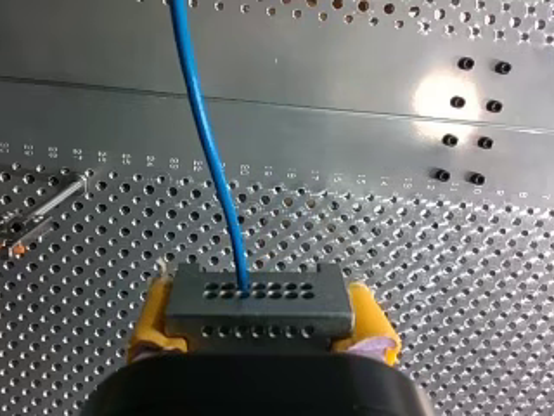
Q: i need the depth for point (315, 227)
(in mm) Number only.
A: 459
Q: How far is point (82, 130) from where the picture was taken? (in mm) Number only.
A: 424
Q: From the camera, how far is point (19, 139)? (in mm) Number only.
A: 423
